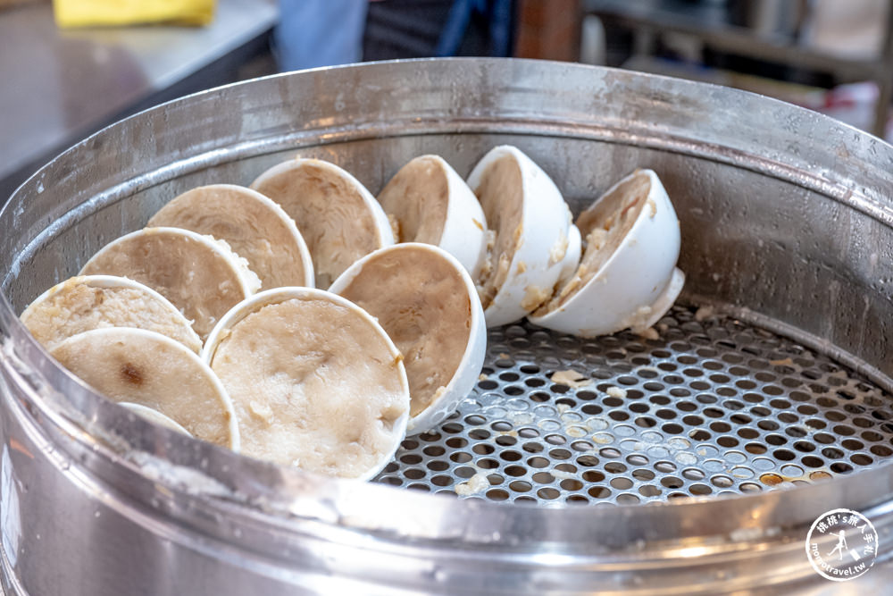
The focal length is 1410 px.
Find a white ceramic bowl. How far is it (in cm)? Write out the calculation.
Position in the image: (300, 370)
Edge pixels: (216, 325), (404, 434)
Span in pixels = √((404 - 216)² + (434 - 325)²) = 217 px
Actual span ≈ 10.8 cm
Depth = focal length × actual span / span in pixels = 1410 × 10.8 / 217 = 70.2 cm
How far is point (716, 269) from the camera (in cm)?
91.2
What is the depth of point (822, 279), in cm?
86.0
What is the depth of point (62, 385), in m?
0.575
